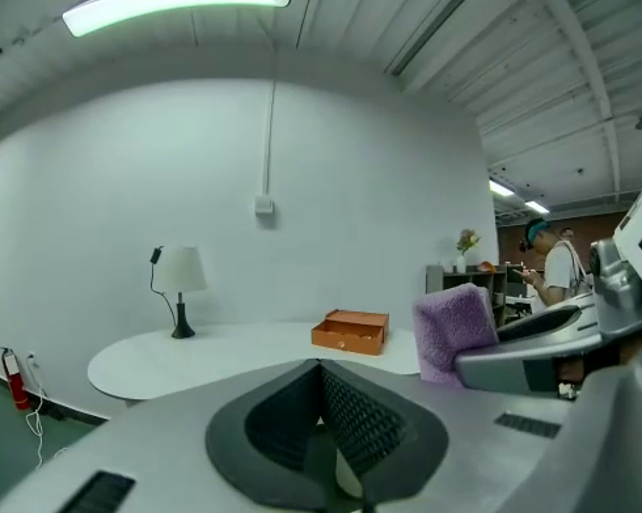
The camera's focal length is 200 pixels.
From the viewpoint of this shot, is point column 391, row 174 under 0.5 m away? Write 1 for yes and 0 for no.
0

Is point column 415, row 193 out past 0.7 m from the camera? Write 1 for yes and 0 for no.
1

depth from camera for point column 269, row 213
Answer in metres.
0.945

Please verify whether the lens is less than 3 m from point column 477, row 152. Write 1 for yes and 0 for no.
1

